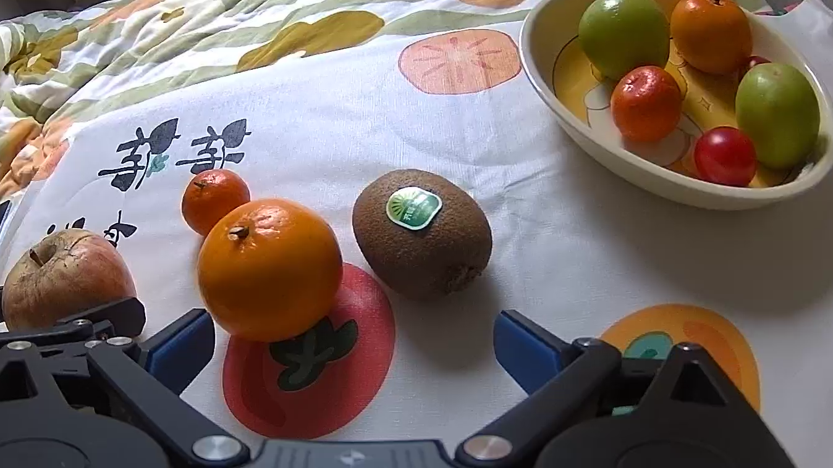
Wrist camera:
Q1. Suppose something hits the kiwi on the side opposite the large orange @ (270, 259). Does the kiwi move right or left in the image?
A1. left

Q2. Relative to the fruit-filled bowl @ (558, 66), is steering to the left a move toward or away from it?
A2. away from

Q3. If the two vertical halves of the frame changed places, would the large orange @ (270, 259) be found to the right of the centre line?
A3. yes

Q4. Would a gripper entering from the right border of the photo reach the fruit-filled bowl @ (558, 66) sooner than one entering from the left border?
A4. yes

